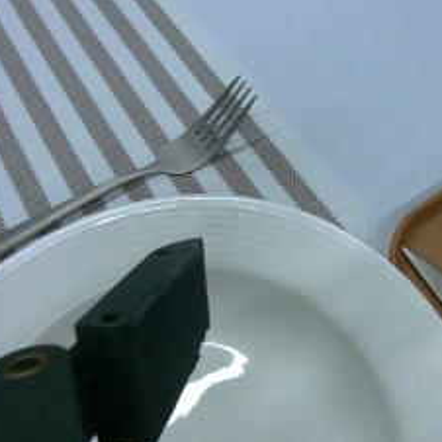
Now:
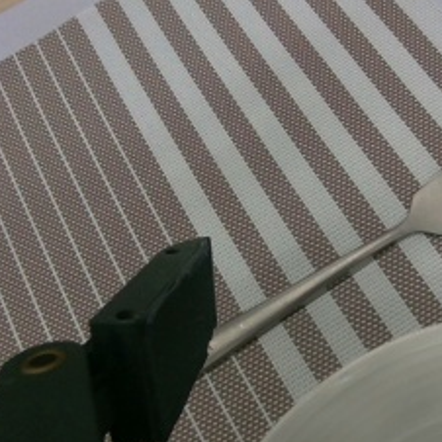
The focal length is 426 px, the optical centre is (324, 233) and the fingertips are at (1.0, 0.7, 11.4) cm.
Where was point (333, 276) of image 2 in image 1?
[87, 202]
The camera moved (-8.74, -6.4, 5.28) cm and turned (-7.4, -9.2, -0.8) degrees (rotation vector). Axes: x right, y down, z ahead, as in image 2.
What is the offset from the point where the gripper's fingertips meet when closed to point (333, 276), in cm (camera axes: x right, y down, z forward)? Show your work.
Same point in image 1: (87, 202)
Lens distortion: small
Corrected for the turn = (87, 202) rotated by (7.4, 9.2, 0.8) degrees = (167, 147)
Shift in x = 167 - 333 = -166 px
Pixels from centre = 167 - 324 = -157 px
Depth = (focal length × move right - pixels from centre × move ahead) / shift = (426 × (-8.74) - (-157) × 5.28) / (-166) = (-3723.24 - (-828.96)) / (-166) = -2894.28 / (-166) = 17.4 cm
Right of the camera = (x - centre x) × depth / focal length = (333 - 324) × 17.4 / 426 = 0.4 cm
Down from the camera = (y - centre y) × depth / focal length = (276 - 233) × 17.4 / 426 = 1.8 cm
Offset = (right, down, depth) - fingertips = (0.4, 1.8, 17.4) - (1.0, 0.7, 11.4) = (-0.6, 1.1, 6.0) cm
If I closed now, would that point be between the fingertips? no
